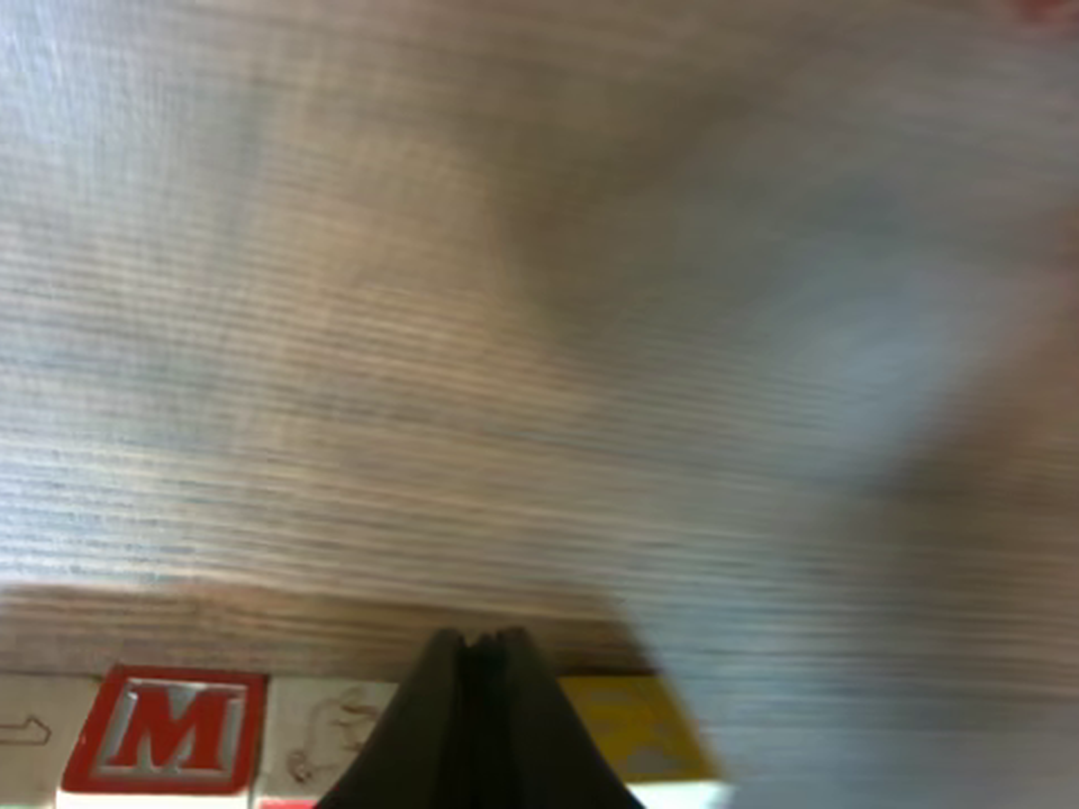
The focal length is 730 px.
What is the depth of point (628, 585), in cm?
15.7
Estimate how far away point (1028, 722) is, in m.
0.199
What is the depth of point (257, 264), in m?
0.118
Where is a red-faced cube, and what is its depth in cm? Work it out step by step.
Position in the image: (165, 749)
Opposite edges: (79, 735), (256, 740)
Apparent span = √((256 − 79)² + (740 − 735)²) = 177 px
True span ≈ 3.0 cm
Depth = focal length × true span / apparent span = 730 × 3.0 / 177 = 12.4 cm
